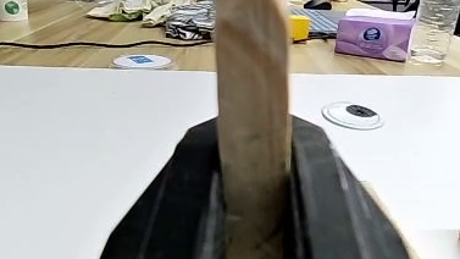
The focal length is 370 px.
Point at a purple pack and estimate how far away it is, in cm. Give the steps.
Position in the image: (364, 37)
Edges: (337, 32), (407, 40)
Size in the image = sqrt((407 - 337)^2 + (40 - 32)^2) = 70 px
True size: about 10.8 cm
Depth = focal length * true size / size in the image = 370 * 10.8 / 70 = 57.1 cm
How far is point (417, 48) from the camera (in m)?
0.590
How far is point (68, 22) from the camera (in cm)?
64.1
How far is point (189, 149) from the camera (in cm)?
7.4
